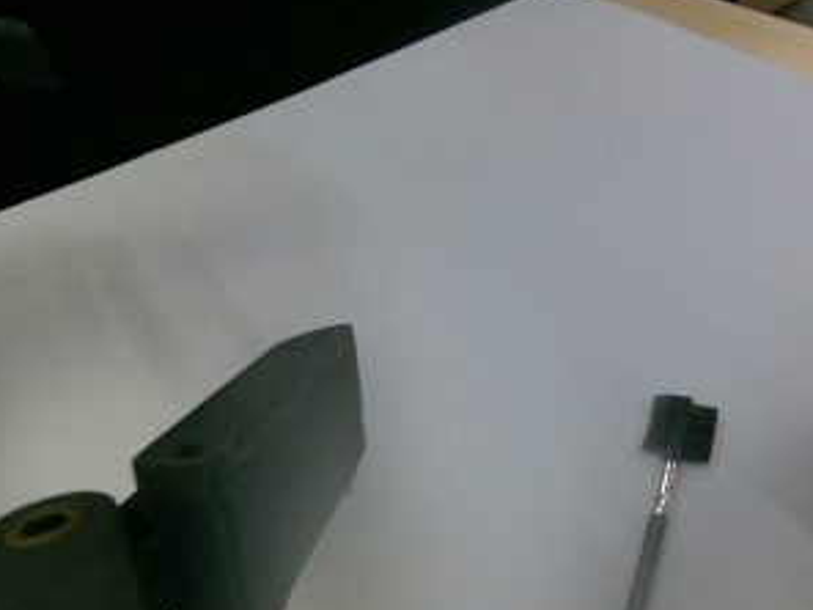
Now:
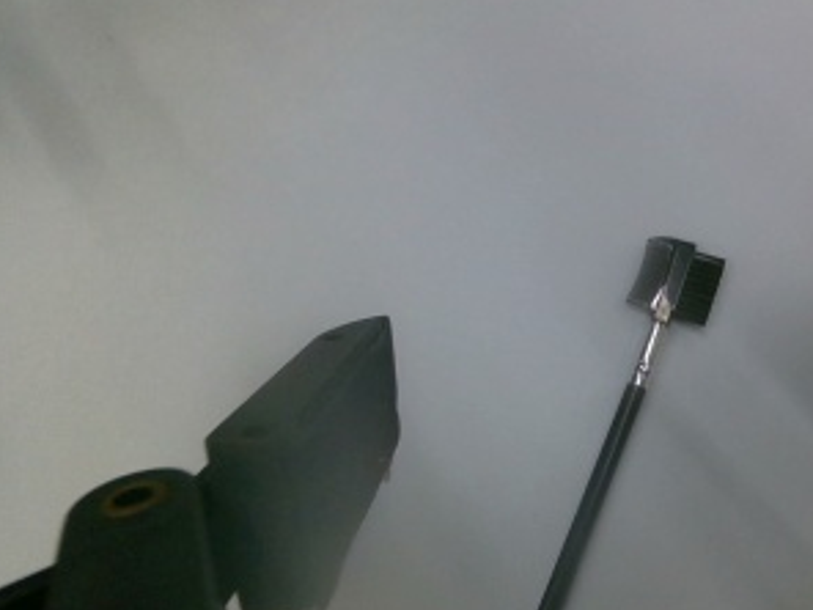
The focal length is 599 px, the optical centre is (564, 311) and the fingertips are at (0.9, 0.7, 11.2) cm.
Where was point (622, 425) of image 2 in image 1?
[651, 548]
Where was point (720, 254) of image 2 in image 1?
[712, 404]
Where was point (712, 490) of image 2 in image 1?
[738, 601]
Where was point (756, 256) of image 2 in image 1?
[741, 404]
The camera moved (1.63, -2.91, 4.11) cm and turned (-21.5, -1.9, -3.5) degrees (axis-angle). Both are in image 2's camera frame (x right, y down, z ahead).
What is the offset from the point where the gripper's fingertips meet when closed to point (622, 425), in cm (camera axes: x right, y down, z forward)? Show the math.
In image 1: (651, 548)
Lens distortion: small
Without the rotation = (651, 548) rotated by (21.5, 1.9, 3.5) degrees = (658, 318)
Disparity in y = 318 - 425 = -107 px
Pixels from centre = 318 - 311 = 7 px
Depth = (focal length * move down - pixels from centre * move ahead) / disparity = (599 * (-2.91) - 7 * 4.11) / (-107) = (-1743.09 - 28.77) / (-107) = -1771.86 / (-107) = 16.6 cm
Right of the camera = (x - centre x) * depth / focal length = (622 - 564) * 16.6 / 599 = 1.6 cm
Down from the camera = (y - centre y) * depth / focal length = (425 - 311) * 16.6 / 599 = 3.2 cm
From the fingertips = (right, down, depth) - fingertips = (1.6, 3.2, 16.6) - (0.9, 0.7, 11.2) = (0.7, 2.5, 5.4) cm
Would closing now pinch that exact spot? no
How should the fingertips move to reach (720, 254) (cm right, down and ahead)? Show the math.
In image 1: (712, 404)
Lens distortion: small
Without the rotation = (712, 404) rotated by (21.5, 1.9, 3.5) degrees = (736, 186)
Disparity in y = 186 - 254 = -68 px
Pixels from centre = 186 - 311 = -125 px
Depth = (focal length * move down - pixels from centre * move ahead) / disparity = (599 * (-2.91) - (-125) * 4.11) / (-68) = (-1743.09 - (-513.75)) / (-68) = -1229.34 / (-68) = 18.1 cm
Right of the camera = (x - centre x) * depth / focal length = (720 - 564) * 18.1 / 599 = 4.7 cm
Down from the camera = (y - centre y) * depth / focal length = (254 - 311) * 18.1 / 599 = -1.7 cm
From the fingertips = (right, down, depth) - fingertips = (4.7, -1.7, 18.1) - (0.9, 0.7, 11.2) = (3.8, -2.4, 6.9) cm
Would closing now pinch that exact spot? no
